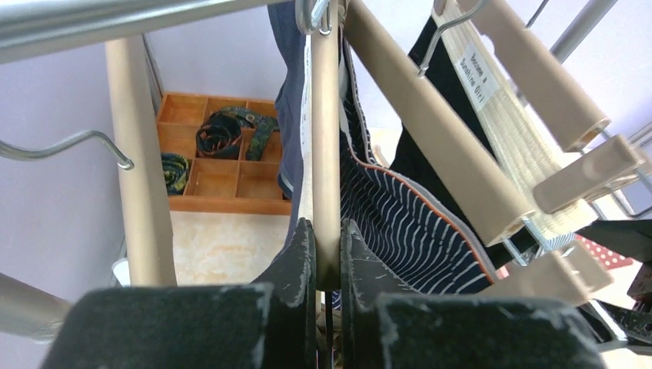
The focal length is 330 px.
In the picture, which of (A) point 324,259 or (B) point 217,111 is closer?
(A) point 324,259

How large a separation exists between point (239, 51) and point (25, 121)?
0.373m

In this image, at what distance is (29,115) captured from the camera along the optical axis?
0.372 metres

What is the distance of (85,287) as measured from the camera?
0.493 m

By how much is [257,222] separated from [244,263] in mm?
82

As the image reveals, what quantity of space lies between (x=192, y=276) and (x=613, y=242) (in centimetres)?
57.1

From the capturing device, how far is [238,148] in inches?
25.61

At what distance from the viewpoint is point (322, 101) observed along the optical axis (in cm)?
11.4

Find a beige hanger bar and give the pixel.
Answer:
(325, 115)

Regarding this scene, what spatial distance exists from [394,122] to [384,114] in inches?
1.60

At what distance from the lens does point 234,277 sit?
56.6 centimetres

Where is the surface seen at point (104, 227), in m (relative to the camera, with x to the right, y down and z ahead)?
(-0.369, 0.070, 0.536)

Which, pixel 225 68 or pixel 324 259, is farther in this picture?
pixel 225 68

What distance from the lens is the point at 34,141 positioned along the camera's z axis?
1.248ft

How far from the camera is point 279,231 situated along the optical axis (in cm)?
62.9

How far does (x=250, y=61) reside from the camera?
664 millimetres

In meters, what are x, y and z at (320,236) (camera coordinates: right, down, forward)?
(-0.004, 0.018, 0.113)
